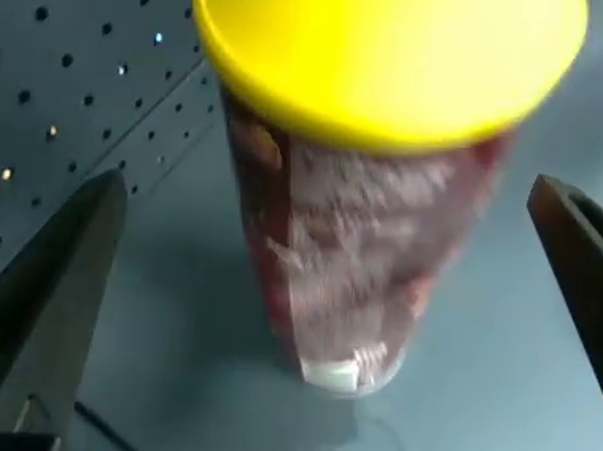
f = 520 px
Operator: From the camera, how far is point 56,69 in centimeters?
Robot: 23.9 cm
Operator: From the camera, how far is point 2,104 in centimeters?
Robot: 22.3 cm
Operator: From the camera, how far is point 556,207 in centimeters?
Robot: 11.6 cm
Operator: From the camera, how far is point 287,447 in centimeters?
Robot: 24.8 cm
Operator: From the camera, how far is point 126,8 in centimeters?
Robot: 25.8 cm
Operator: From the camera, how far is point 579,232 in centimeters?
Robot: 10.6 cm
